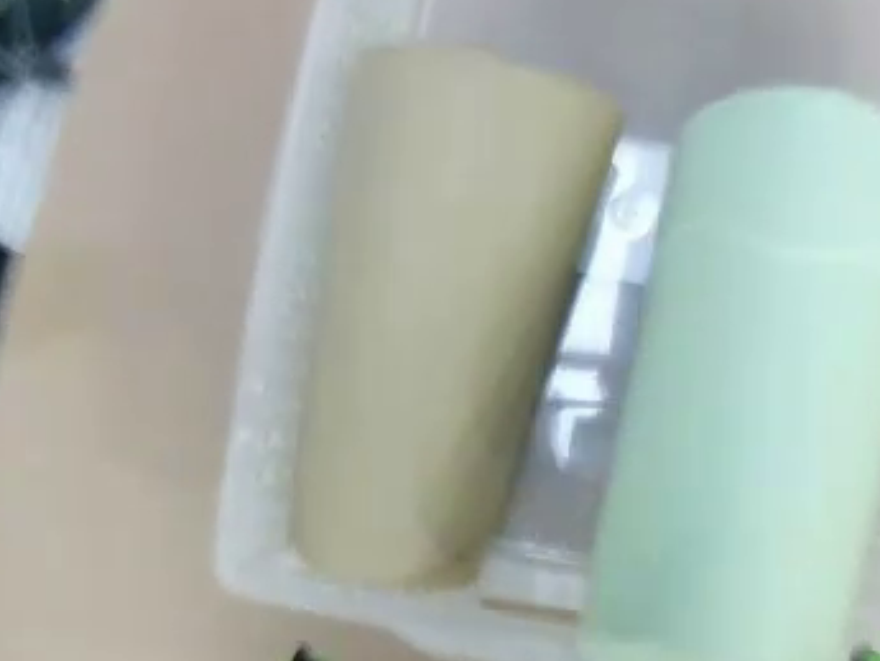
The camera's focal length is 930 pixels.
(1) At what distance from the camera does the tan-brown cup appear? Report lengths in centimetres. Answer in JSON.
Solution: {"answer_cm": 24.3}
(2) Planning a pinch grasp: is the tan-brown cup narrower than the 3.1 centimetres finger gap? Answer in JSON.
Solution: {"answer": false}
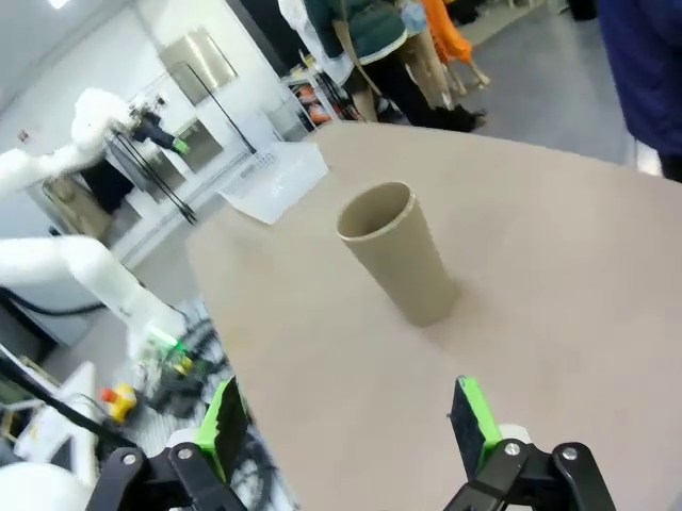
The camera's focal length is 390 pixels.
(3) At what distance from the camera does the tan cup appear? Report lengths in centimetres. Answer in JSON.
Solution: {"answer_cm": 41.2}
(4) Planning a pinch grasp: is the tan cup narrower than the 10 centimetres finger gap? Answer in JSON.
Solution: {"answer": true}
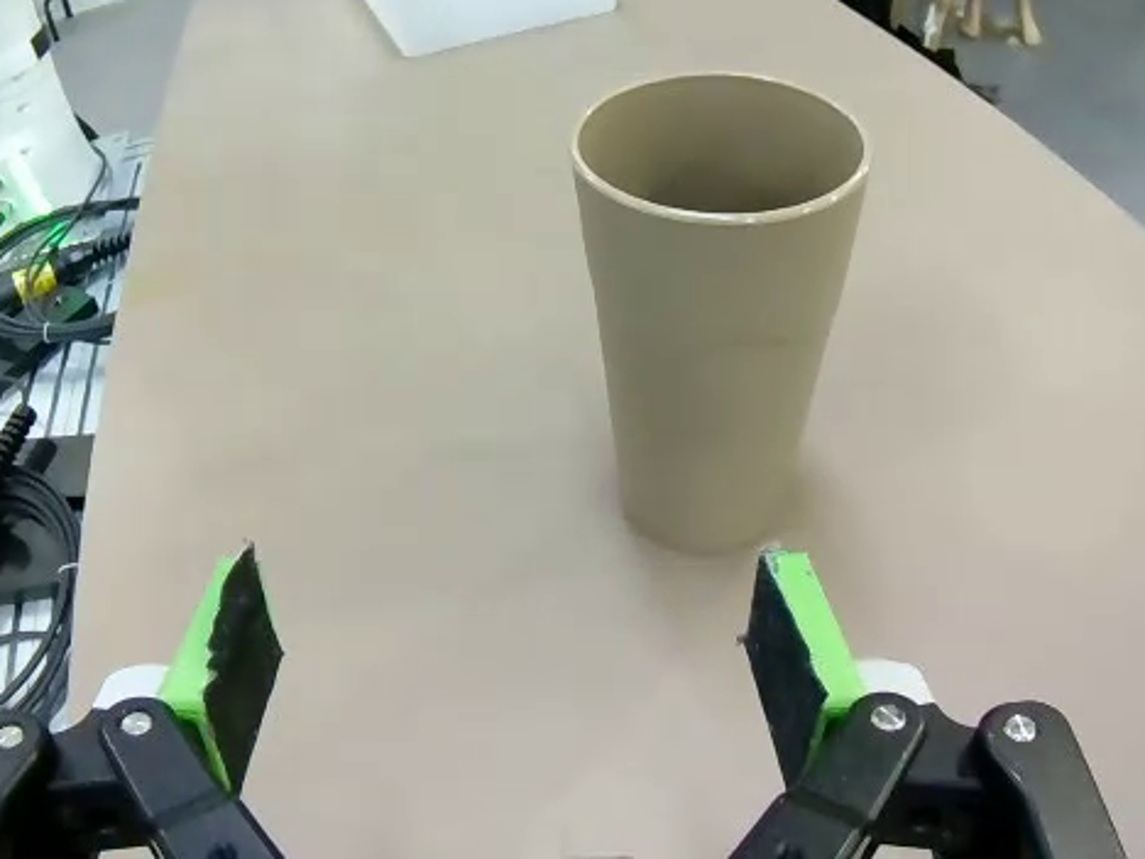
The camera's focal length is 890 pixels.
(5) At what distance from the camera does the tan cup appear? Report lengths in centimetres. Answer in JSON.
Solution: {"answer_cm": 29.0}
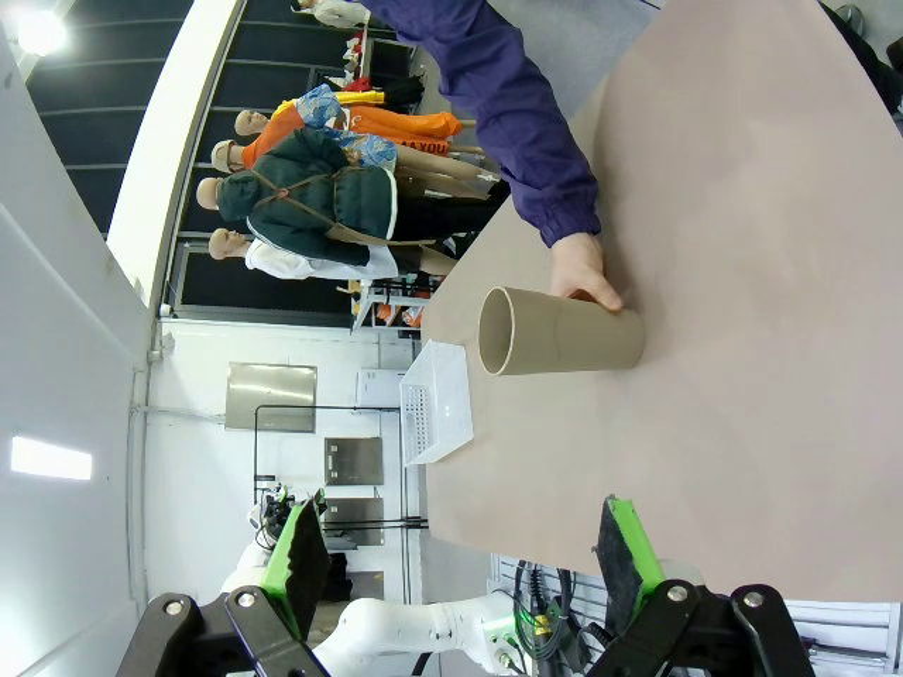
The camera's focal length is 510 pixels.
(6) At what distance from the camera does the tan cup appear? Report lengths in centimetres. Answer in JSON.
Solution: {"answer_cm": 45.4}
